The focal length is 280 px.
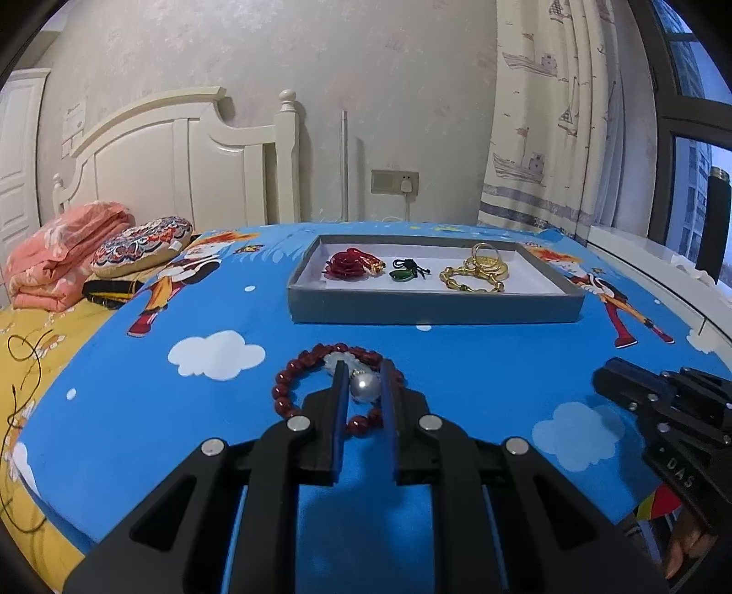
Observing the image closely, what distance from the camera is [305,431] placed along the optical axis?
0.07 meters

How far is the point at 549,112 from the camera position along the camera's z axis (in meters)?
0.55

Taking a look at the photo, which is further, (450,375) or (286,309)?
(286,309)

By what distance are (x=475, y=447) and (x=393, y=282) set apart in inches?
10.06

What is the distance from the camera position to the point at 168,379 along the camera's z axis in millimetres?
166

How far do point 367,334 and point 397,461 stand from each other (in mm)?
164

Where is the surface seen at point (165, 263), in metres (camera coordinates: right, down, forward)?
(-0.551, -0.102, 0.633)

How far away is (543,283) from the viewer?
30.3 cm

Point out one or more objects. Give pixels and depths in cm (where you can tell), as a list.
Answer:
- pearl (365, 387): 12.8 cm
- grey tray (435, 309): 22.9 cm
- green pendant (400, 276): 31.1 cm
- red bead bracelet (283, 388)
- blue-covered desk (481, 365): 19.2 cm

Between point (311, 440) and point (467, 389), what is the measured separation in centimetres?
13.3

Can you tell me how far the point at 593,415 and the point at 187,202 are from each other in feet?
4.12

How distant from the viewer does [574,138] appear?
18.18 inches

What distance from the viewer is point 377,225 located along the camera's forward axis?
0.54 metres

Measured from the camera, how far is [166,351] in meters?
0.19

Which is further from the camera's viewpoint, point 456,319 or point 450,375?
point 456,319

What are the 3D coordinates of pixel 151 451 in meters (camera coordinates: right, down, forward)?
(-0.125, 0.088, 0.112)

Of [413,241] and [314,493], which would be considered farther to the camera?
[413,241]

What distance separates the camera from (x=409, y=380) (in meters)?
0.18
